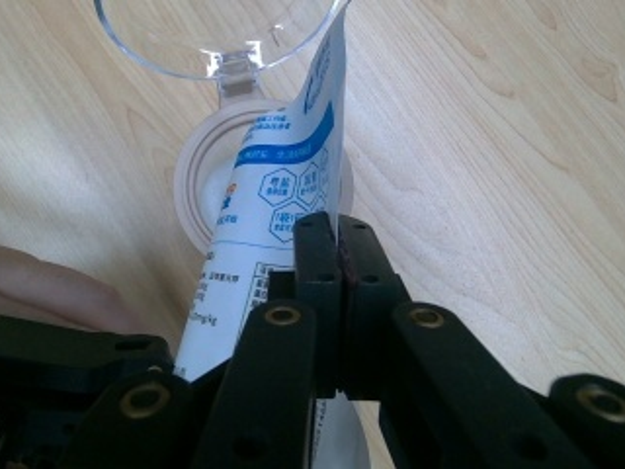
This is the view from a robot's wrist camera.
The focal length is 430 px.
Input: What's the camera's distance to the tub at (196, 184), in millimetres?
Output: 182 millimetres, roughly.
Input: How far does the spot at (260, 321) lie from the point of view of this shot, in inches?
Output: About 2.9 inches from the camera.
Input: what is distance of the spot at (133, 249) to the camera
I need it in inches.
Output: Maybe 10.4 inches.
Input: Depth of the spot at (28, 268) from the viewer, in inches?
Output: Roughly 5.9 inches from the viewpoint.
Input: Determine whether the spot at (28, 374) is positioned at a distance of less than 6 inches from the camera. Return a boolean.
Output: true
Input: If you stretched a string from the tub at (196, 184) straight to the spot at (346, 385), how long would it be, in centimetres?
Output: The distance is about 12.4 centimetres.
